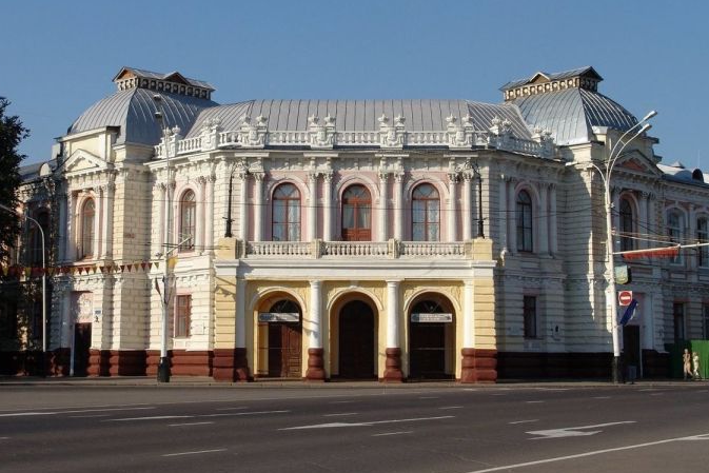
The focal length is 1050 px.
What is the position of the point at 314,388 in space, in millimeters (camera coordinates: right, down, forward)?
(-1576, 5972, 41472)

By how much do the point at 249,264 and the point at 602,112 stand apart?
21347mm

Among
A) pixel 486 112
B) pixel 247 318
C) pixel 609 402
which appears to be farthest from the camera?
pixel 486 112

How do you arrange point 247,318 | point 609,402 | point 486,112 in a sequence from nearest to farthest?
1. point 609,402
2. point 247,318
3. point 486,112

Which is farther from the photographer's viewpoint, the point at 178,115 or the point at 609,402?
the point at 178,115

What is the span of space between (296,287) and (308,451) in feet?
101

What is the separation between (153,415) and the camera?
23.7 meters

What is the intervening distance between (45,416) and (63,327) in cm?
3321

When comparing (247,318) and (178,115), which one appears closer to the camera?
(247,318)

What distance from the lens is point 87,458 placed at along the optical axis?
15.6 metres

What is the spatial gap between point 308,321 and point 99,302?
41.6ft

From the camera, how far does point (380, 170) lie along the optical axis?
49630 millimetres

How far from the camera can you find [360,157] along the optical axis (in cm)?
4956

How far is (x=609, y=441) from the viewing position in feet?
60.1

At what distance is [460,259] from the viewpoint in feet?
155

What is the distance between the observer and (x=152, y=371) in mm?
52433

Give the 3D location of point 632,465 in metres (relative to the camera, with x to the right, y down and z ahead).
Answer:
(4.01, 3.30, 15.23)

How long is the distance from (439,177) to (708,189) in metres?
21.8

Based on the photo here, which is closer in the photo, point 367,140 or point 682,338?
point 367,140

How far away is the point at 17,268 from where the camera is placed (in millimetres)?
50399

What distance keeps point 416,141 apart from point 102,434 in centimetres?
3303

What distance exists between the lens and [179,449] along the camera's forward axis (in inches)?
661

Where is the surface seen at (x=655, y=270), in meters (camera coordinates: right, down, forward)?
(15.94, 1.78, 55.86)
